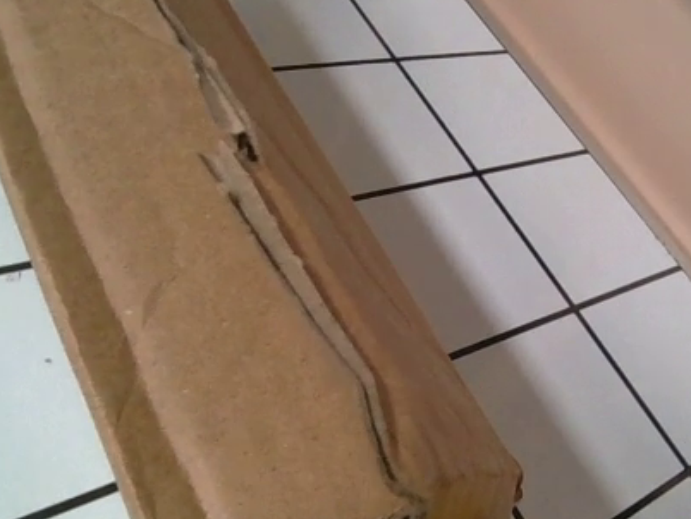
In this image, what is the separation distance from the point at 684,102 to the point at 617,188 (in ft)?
0.219

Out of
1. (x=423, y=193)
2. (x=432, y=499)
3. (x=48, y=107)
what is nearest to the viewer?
(x=432, y=499)

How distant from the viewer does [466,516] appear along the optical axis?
8.8cm

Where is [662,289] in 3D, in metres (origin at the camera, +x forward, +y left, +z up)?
(0.382, -0.187, -0.017)

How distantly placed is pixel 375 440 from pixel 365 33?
40.1cm

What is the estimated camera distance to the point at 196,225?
0.113 meters

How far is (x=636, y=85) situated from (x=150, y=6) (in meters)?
0.388

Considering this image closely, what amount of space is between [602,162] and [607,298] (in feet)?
0.402

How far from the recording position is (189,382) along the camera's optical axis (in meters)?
0.099

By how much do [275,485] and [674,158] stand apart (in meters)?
0.419

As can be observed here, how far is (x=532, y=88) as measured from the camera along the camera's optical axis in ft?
1.545

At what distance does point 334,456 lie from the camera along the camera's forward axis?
90mm

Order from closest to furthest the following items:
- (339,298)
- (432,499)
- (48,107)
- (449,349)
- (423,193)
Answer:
1. (432,499)
2. (339,298)
3. (48,107)
4. (449,349)
5. (423,193)

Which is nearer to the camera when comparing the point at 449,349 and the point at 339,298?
the point at 339,298

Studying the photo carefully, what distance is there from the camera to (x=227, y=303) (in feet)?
0.346

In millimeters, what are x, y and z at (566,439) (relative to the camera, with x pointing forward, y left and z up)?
(301, -102, -83)

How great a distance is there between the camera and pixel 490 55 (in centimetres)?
47.9

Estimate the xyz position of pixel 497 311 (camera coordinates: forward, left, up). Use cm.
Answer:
(33.7, -7.7, -2.6)

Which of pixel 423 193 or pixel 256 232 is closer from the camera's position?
pixel 256 232

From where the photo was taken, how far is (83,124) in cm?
12.6

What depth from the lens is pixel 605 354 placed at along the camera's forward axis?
0.340 metres

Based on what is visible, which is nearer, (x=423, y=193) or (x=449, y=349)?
(x=449, y=349)

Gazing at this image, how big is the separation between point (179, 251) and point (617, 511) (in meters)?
0.254
